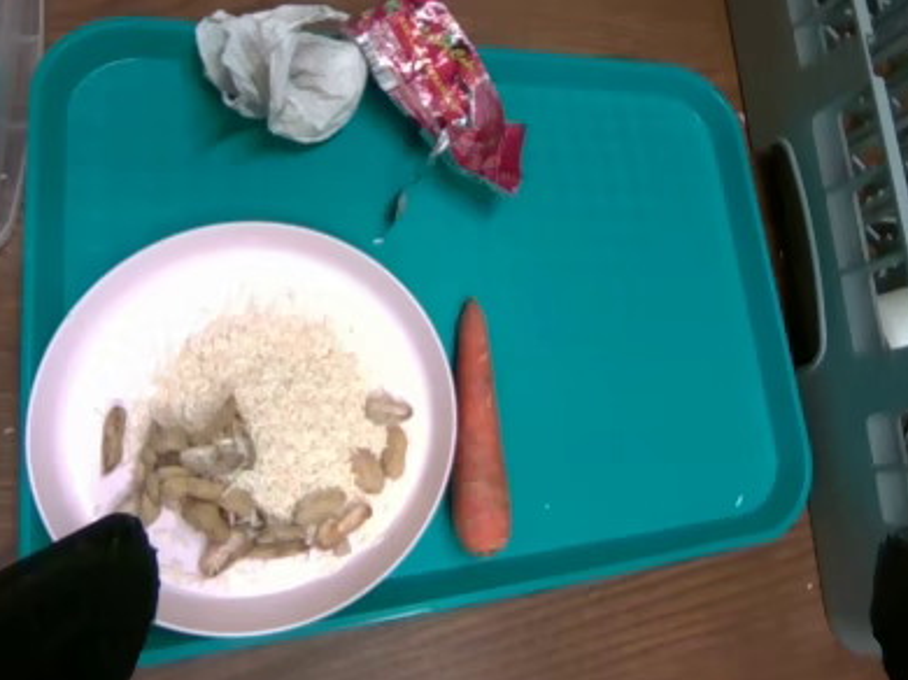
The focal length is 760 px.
If the orange-brown stick at (480,485) and the white tissue at (285,73) were packed into a tray keeping their left-to-right order from the photo, which end would the white tissue at (285,73) go in, right or left?
Answer: left
If the orange-brown stick at (480,485) and the white tissue at (285,73) swapped places, which one would move rightward in the picture, the orange-brown stick at (480,485) or the white tissue at (285,73)?
Answer: the white tissue
